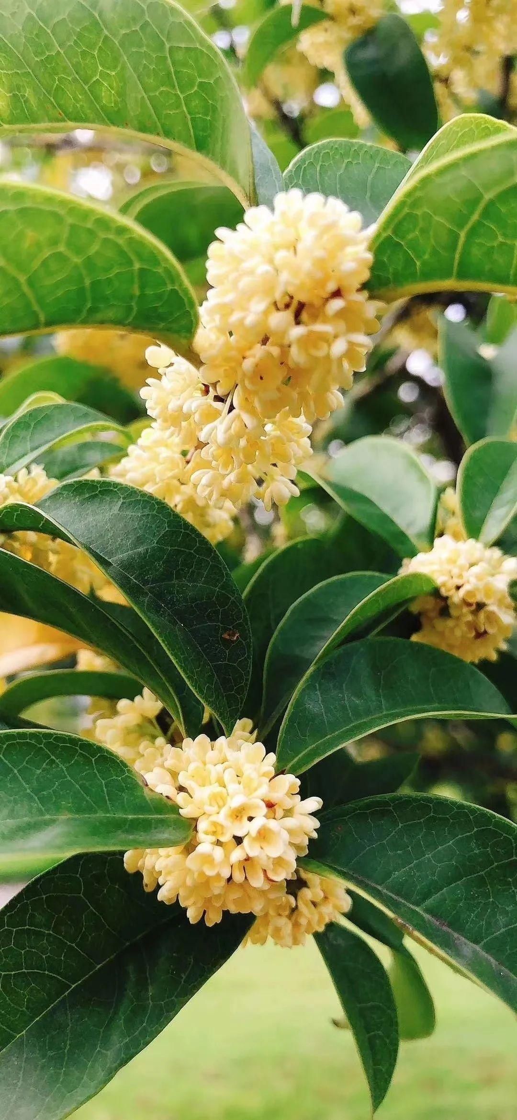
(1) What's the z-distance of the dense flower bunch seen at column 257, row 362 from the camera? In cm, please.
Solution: Roughly 22.2 centimeters from the viewpoint.
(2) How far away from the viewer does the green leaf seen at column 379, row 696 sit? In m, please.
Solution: It's roughly 0.287 meters from the lens.
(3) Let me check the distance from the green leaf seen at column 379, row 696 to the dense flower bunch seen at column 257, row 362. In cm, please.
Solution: Looks like 10.5 centimeters.
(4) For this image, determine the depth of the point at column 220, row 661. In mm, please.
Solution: 274 millimeters.
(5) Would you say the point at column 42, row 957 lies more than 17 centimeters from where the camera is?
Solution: yes
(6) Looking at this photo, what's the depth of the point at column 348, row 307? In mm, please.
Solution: Roughly 221 millimeters.
